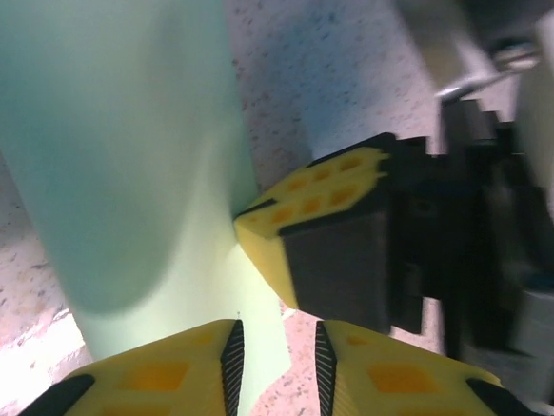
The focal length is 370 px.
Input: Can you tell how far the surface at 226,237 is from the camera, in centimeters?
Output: 15.5 centimeters
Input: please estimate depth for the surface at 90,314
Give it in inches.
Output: 5.0 inches
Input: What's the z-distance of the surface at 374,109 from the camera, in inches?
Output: 7.8 inches
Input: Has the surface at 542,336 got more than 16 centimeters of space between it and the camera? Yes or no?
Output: no
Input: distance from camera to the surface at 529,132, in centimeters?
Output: 9.9 centimeters
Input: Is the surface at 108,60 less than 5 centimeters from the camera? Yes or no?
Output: no
